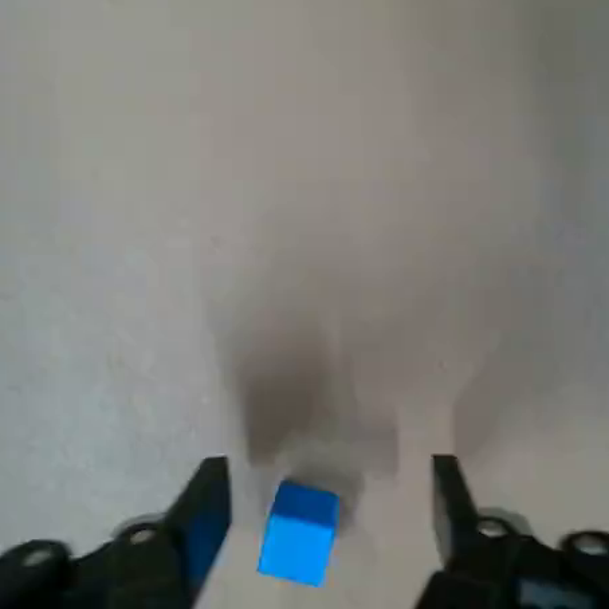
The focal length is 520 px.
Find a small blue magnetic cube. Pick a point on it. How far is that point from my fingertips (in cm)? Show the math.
Where the fingertips would meet: at (334, 471), depth: about 15.6 cm
Small blue magnetic cube: at (302, 518), depth: about 15.1 cm
Ahead = object depth - fingertip depth = 15.1 - 15.6 = -0.5 cm
Right of the fingertips: about -0.9 cm
Down from the fingertips: about 1.2 cm
Total distance = sqrt(ahead^2 + right^2 + down^2) = sqrt((-0.5)^2 + (-0.9)^2 + 1.2^2) = 1.6 cm
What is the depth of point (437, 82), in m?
0.154
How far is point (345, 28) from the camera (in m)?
0.151
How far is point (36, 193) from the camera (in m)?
0.154
